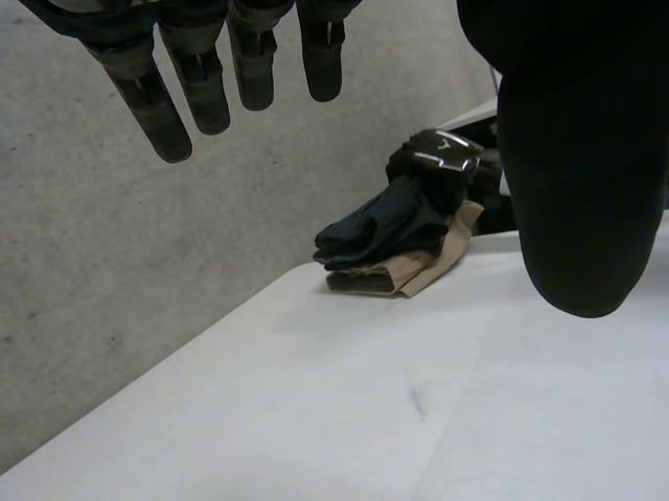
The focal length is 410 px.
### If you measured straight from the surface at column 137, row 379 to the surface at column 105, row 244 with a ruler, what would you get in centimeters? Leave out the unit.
22.7

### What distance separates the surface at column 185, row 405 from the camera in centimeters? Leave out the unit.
51.3

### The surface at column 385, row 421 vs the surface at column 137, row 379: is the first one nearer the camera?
yes

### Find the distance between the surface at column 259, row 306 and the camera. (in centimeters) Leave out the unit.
78.8

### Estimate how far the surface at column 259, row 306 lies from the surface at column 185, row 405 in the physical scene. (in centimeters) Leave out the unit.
29.2

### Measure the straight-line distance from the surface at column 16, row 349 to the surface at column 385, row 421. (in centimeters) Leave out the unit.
51.9

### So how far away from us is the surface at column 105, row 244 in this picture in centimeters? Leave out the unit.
65.8

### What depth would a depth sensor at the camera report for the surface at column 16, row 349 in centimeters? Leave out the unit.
55.5

